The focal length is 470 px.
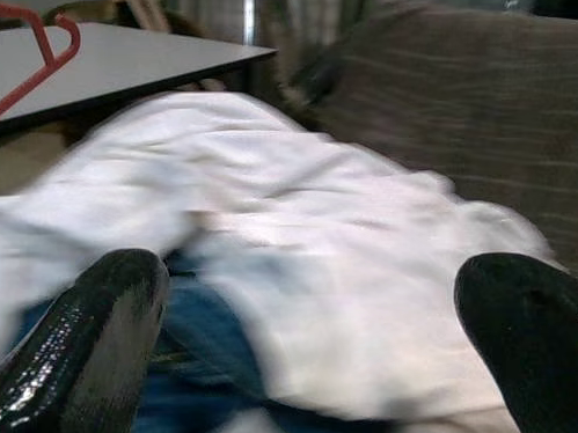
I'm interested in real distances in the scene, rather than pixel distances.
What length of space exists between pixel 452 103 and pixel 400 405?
41.5cm

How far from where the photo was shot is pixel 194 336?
0.668 feet

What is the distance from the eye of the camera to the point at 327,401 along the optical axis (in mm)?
185

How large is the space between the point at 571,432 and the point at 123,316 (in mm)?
71

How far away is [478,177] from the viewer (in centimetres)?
50.5

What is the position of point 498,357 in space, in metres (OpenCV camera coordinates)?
(0.039, 0.026, 0.089)

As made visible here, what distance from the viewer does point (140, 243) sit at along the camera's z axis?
0.252 metres

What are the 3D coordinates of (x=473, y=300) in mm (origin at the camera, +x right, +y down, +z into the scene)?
(37, 17, 96)

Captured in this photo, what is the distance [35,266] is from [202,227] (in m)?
0.090

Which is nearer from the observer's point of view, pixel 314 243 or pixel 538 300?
pixel 538 300

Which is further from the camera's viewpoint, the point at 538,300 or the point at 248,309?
the point at 248,309

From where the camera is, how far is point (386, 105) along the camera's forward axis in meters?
0.575

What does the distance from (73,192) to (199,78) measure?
77.3 centimetres

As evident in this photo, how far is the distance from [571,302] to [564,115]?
0.456 metres

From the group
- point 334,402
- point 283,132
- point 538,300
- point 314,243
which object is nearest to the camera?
point 538,300

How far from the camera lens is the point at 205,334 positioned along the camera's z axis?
0.669ft

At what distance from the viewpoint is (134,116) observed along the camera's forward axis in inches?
15.31

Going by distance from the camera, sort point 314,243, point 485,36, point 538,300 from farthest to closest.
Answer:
point 485,36, point 314,243, point 538,300

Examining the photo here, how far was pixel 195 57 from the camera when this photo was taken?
1067mm

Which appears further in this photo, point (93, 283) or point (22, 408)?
point (93, 283)

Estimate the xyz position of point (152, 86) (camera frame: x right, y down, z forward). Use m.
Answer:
(-0.256, -0.244, 0.881)

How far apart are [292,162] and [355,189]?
50mm

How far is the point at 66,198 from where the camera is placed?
26.2 centimetres
